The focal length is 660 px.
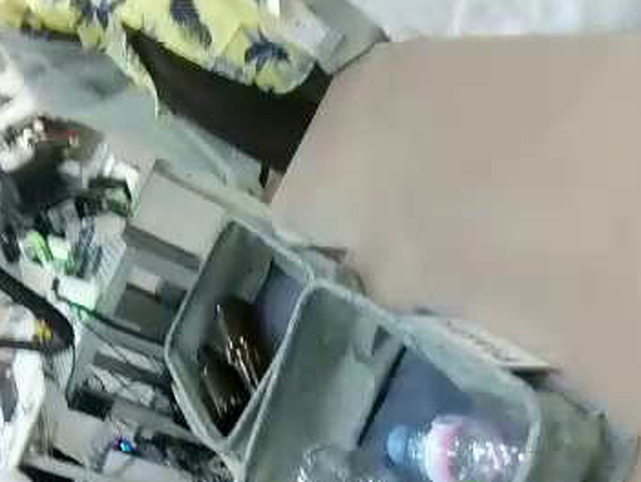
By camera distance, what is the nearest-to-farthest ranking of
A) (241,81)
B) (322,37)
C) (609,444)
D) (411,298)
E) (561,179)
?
(609,444), (561,179), (411,298), (322,37), (241,81)

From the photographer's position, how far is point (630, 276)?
446mm

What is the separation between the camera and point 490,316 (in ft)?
1.79

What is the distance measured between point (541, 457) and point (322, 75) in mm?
830

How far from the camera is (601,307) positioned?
1.496 ft

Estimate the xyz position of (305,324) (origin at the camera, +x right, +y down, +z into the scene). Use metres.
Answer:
(-0.013, 0.073, 0.576)

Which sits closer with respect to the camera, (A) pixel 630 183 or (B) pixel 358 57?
(A) pixel 630 183

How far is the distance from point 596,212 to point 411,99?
1.133 feet

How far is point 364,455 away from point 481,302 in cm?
17.5

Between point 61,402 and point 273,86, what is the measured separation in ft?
5.51

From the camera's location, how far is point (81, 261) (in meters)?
2.43

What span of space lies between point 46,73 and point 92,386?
1382mm

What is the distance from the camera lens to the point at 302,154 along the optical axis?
3.206 ft

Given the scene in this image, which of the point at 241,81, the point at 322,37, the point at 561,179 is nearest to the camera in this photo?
the point at 561,179

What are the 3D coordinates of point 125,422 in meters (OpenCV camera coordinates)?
(-0.714, 0.661, 2.275)

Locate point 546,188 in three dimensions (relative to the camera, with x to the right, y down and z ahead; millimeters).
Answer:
(196, -48, 550)

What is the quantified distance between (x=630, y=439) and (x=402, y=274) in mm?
320

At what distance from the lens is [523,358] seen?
468 mm

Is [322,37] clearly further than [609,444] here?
Yes

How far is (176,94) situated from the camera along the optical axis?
1084mm

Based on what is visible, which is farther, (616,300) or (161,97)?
(161,97)

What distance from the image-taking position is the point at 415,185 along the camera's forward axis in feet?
2.33

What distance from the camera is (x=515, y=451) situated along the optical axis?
39.7cm
